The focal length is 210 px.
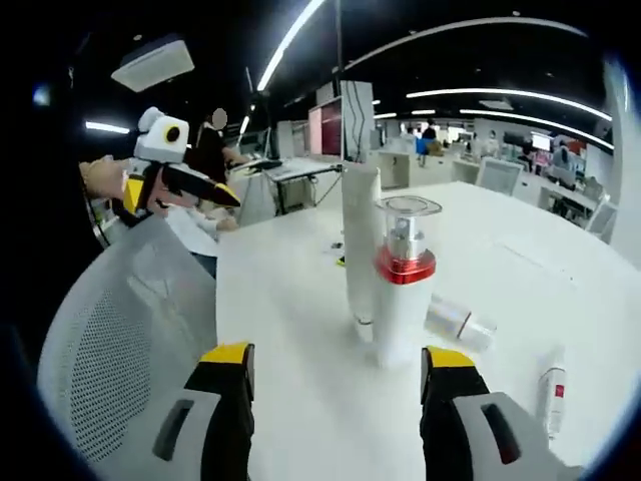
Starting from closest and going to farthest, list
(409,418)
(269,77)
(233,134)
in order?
1. (409,418)
2. (269,77)
3. (233,134)

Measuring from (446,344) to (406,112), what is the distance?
6.000 metres

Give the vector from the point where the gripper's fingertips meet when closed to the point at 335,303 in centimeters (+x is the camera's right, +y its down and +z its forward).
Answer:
(-1.0, 1.8, 16.4)

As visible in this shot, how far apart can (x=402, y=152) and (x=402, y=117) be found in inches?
102.40

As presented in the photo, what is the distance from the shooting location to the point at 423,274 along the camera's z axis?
13.0cm

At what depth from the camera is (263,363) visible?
0.208 metres

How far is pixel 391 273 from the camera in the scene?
0.440 ft

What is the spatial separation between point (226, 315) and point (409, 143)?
3.425 m

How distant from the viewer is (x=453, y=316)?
20.8 cm

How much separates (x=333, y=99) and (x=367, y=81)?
4909mm

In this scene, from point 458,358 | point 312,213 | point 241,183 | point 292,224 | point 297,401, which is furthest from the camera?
point 241,183

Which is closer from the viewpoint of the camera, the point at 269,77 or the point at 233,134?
the point at 269,77

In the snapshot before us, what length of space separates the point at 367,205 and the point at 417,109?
6.008 metres

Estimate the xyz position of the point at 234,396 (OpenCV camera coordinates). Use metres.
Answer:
(-0.038, 0.056, 0.060)

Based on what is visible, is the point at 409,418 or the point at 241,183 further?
the point at 241,183

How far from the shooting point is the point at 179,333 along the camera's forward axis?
23.2 cm

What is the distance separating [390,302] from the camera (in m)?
0.144

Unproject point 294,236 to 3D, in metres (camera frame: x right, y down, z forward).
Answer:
(-0.093, -0.033, 0.500)

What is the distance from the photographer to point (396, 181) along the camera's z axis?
3664 mm

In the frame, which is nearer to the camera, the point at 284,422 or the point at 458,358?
the point at 458,358

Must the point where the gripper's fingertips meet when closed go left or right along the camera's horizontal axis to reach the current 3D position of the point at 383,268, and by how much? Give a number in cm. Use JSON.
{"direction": "right", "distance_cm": 2.2}

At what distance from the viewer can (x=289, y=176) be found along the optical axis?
2.059 feet

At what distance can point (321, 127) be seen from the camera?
77.1 centimetres

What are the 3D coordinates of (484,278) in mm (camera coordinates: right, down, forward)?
(256, 47, 293)

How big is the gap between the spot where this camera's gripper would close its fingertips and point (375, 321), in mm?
52

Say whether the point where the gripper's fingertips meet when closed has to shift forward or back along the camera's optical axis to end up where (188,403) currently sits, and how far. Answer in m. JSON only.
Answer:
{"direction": "back", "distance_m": 0.080}

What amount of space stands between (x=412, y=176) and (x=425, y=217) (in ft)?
10.341
